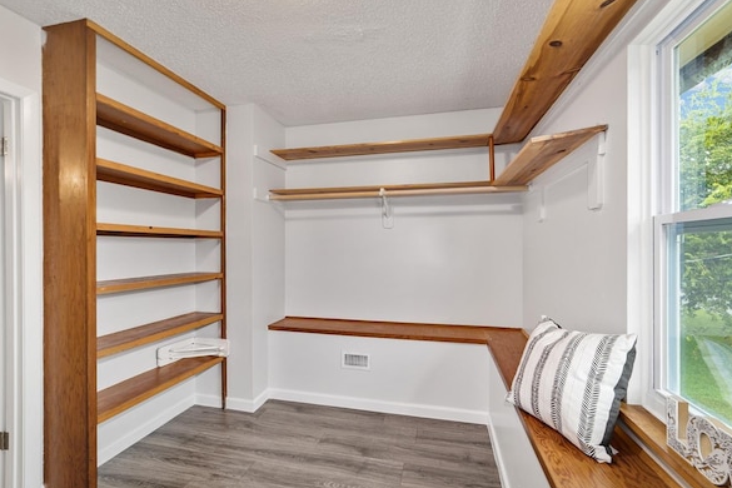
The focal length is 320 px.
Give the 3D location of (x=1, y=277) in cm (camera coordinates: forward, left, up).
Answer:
(163, 180, -16)

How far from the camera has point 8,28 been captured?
1550 mm

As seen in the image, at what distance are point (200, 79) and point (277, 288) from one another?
1.73 metres

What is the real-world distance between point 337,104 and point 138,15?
1323 millimetres

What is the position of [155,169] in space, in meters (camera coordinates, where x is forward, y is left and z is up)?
(2.38, 1.55, 0.55)

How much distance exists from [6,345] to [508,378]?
8.25ft

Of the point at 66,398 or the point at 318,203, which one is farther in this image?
the point at 318,203

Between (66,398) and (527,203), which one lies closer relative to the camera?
(66,398)

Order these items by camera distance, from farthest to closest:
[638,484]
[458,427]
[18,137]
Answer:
[458,427]
[18,137]
[638,484]

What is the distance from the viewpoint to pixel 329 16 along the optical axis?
5.15ft

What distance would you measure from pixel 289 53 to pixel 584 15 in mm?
1493

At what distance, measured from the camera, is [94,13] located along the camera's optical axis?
5.20 ft

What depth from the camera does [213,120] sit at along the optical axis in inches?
106

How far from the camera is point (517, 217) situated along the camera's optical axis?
2609 mm

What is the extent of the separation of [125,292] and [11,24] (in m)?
1.51

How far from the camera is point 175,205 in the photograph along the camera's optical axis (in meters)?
2.57

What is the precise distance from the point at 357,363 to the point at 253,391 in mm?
857

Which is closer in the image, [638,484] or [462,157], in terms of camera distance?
[638,484]

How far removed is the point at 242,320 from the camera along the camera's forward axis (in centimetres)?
259

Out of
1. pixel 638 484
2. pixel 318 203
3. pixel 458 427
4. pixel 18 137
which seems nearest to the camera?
pixel 638 484

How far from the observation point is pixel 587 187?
4.71 ft

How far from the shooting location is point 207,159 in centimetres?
271

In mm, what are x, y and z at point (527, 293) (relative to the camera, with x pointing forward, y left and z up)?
(2421, -1247, -379)
